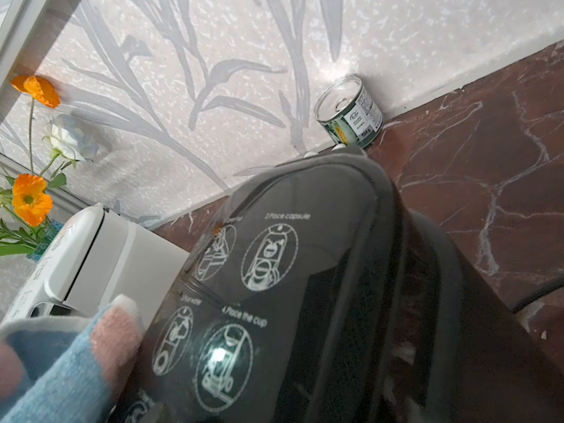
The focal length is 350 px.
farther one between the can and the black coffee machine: the can
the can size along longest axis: 9.4 cm
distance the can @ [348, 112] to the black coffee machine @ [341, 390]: 40.3 cm
